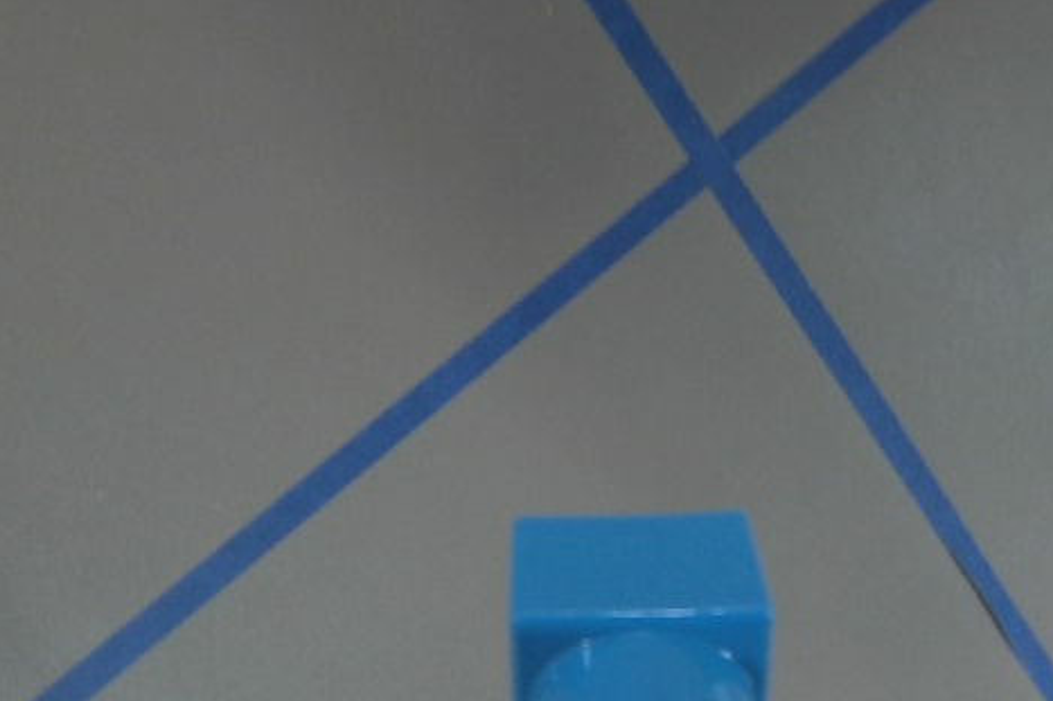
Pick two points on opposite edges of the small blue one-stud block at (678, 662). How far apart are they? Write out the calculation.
Physical size ≈ 3.4 cm
Opposite edges: (515, 664), (767, 661)
Size in pixels = sqrt((767 - 515)^2 + (664 - 661)^2) = 252 px
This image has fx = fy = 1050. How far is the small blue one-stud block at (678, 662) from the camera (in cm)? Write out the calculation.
Distance from the camera = focal length * physical size / size in pixels = 1050 * 3.4 / 252 = 14.2 cm
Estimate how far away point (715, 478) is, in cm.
33.1
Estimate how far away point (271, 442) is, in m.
0.288
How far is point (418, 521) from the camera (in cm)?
30.5
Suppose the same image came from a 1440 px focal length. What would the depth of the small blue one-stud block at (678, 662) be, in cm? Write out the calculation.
Distance from the camera = focal length * physical size / size in pixels = 1440 * 3.4 / 252 = 19.4 cm
